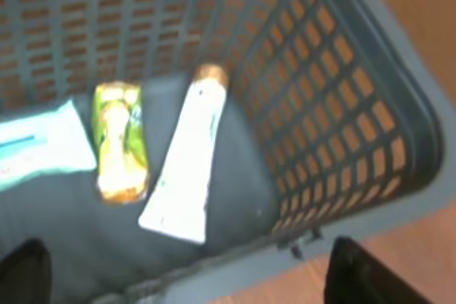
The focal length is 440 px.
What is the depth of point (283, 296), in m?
0.524
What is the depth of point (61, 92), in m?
0.524
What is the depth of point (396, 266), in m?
0.574
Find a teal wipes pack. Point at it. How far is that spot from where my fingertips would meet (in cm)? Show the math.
Where the fingertips would meet: at (175, 263), depth ≈ 9.5 cm
Teal wipes pack: at (31, 146), depth ≈ 48.4 cm
Forward = object depth − fingertip depth = 48.4 − 9.5 = 38.9 cm
Right of the fingertips ≈ -16.1 cm
Down from the fingertips ≈ 1.0 cm
Distance = √(forward² + right² + down²) = √(38.9² + (-16.1)² + 1.0²) = 42.1 cm
